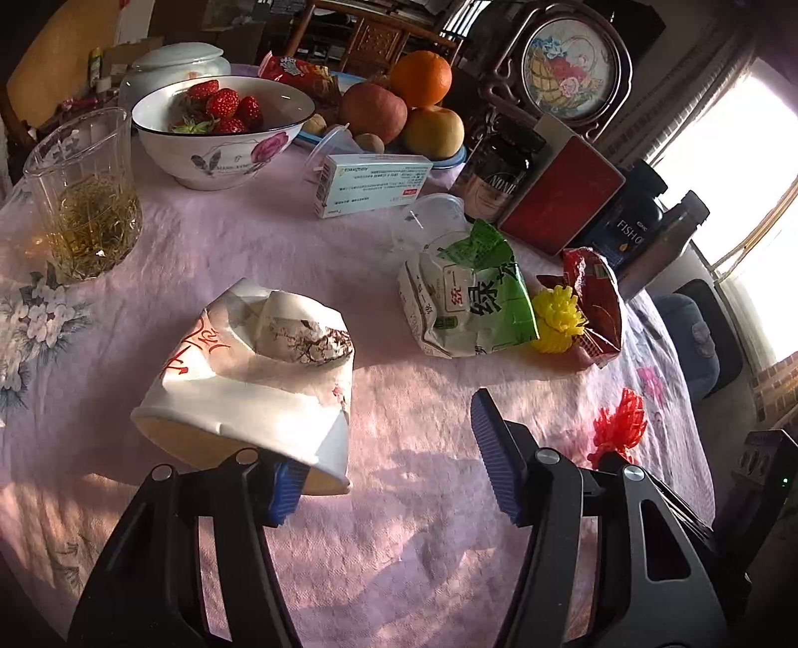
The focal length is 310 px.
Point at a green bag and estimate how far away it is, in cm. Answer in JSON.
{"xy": [479, 299], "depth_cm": 16.5}
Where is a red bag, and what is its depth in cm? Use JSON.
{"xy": [594, 299], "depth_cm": 23.7}
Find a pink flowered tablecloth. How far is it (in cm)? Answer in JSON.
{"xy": [399, 549], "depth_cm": 11.6}
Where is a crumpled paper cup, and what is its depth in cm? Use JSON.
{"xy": [250, 379], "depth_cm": 9.1}
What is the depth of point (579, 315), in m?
0.208
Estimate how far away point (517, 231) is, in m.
0.323
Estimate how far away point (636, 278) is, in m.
0.342
